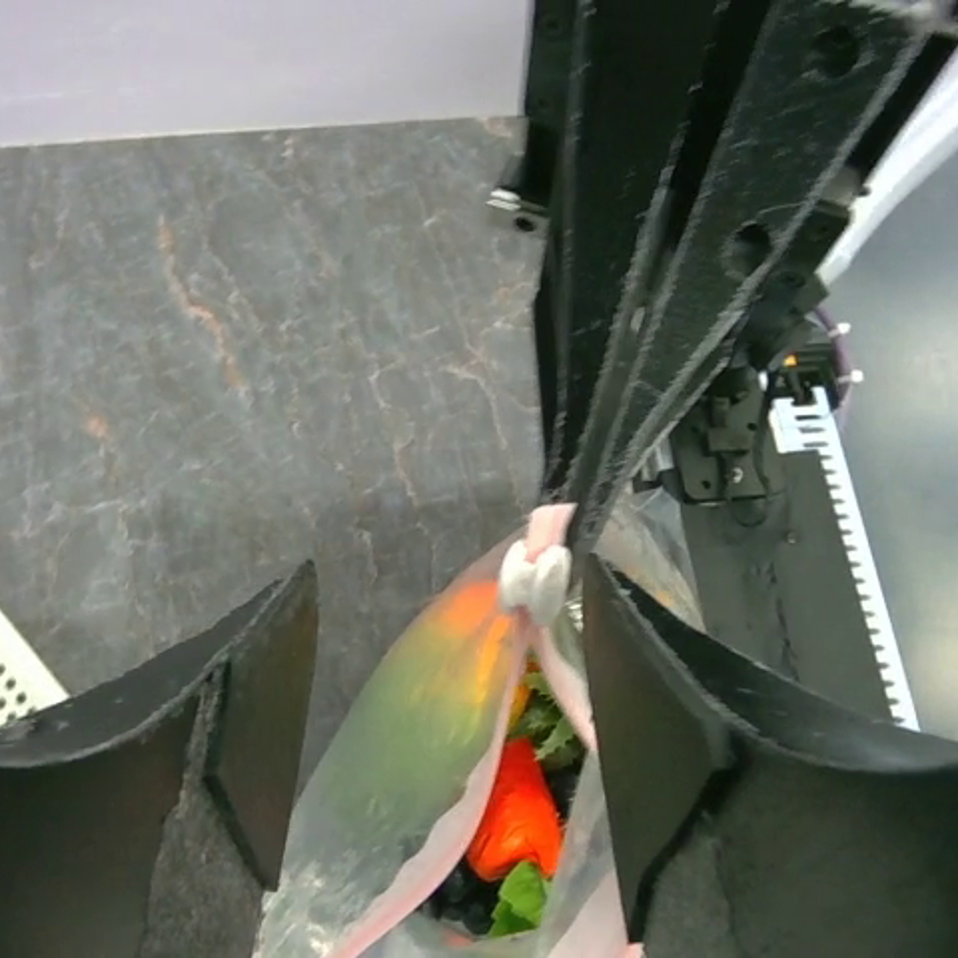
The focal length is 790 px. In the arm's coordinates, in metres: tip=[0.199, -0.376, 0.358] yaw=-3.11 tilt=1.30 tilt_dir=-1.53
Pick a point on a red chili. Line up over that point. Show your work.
Red chili: pixel (517, 829)
Spot straight below the gripper: (477, 747)
Error right in the picture ≈ 0.018 m
Error up in the picture ≈ -0.045 m
Picture right, in the arm's axes = (cos(yaw), sin(yaw)) = (cos(-3.11), sin(-3.11)) = (-1.000, -0.032)
Picture up, in the arm's axes = (-sin(yaw), cos(yaw)) = (0.032, -1.000)
Move = error right × picture right + error up × picture up = 0.018 × (-1.000, -0.032) + (-0.045) × (0.032, -1.000) = (-0.019, 0.044) m
Goal = tip + move = (0.199, -0.376) + (-0.019, 0.044) = (0.180, -0.332) m
Distance to move = √((-0.019)² + 0.044²) = 0.048 m
Lined up to begin with (within 0.02 m)? 0.048 ≥ 0.02, so no
